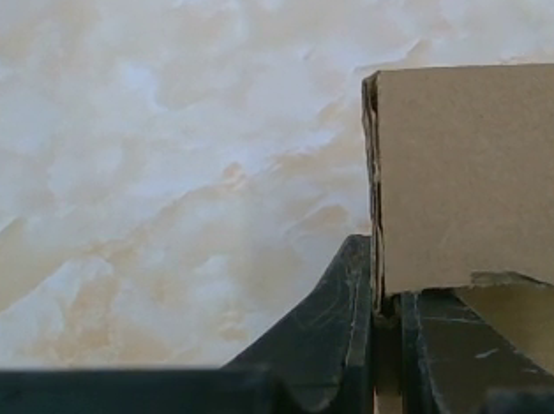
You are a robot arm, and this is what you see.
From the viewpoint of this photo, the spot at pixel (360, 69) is 0.24 metres away.
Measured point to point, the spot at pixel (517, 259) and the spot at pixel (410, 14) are 0.16 metres apart.
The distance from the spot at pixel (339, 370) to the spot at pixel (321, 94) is 0.17 metres.
